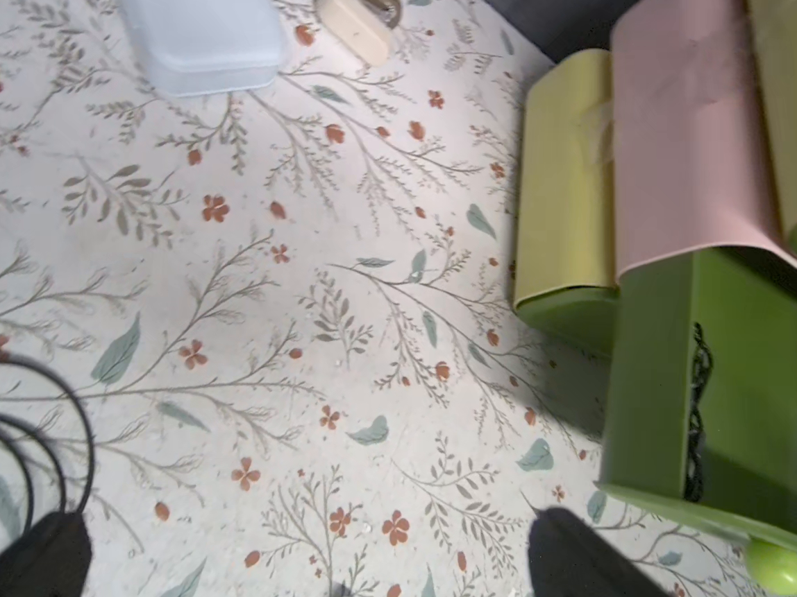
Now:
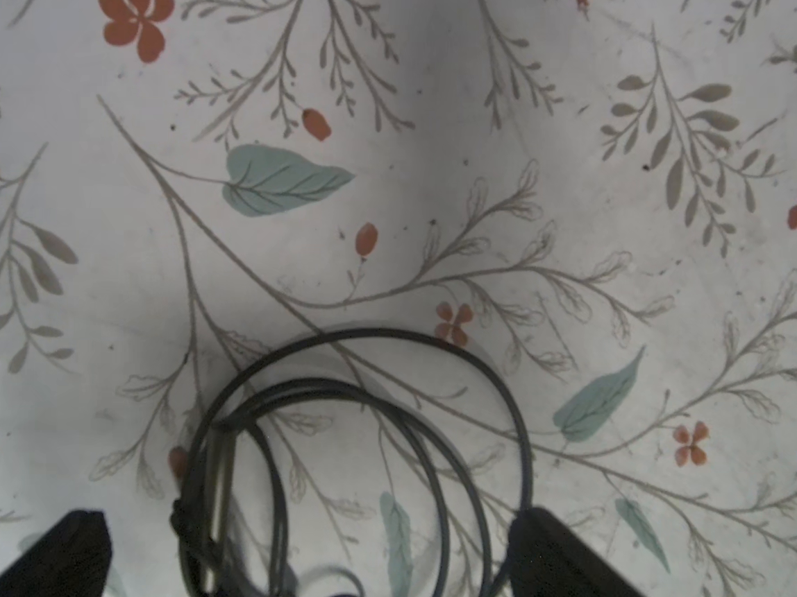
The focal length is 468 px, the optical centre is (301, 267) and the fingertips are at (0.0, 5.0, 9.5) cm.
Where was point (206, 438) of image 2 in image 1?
out of view
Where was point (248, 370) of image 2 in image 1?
out of view
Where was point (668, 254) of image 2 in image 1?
[134, 259]
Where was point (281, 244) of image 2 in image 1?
out of view
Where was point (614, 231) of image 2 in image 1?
[92, 259]
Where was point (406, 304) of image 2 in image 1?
out of view
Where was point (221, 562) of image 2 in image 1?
out of view
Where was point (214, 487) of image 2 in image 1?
out of view
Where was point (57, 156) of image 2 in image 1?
out of view
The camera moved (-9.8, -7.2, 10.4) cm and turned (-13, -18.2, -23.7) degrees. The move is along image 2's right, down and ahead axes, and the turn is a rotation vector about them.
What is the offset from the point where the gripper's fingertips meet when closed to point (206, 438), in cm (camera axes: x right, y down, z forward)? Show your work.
Match in image 1: out of view, so can't triangulate
Depth ≈ 11.6 cm
Right of the camera ≈ -2.3 cm
Down from the camera ≈ 4.0 cm
From the fingertips = (right, down, depth) - fingertips = (-2.3, 4.0, 11.6) - (0.0, 5.0, 9.5) = (-2.3, -1.0, 2.1) cm
Would the fingertips close on that exact spot? no
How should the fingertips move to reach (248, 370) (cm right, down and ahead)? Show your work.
Match in image 1: out of view, so can't triangulate
Depth ≈ 11.7 cm
Right of the camera ≈ -1.3 cm
Down from the camera ≈ 2.4 cm
From the fingertips = (right, down, depth) - fingertips = (-1.3, 2.4, 11.7) - (0.0, 5.0, 9.5) = (-1.3, -2.6, 2.2) cm
Would the fingertips close on that exact spot? no
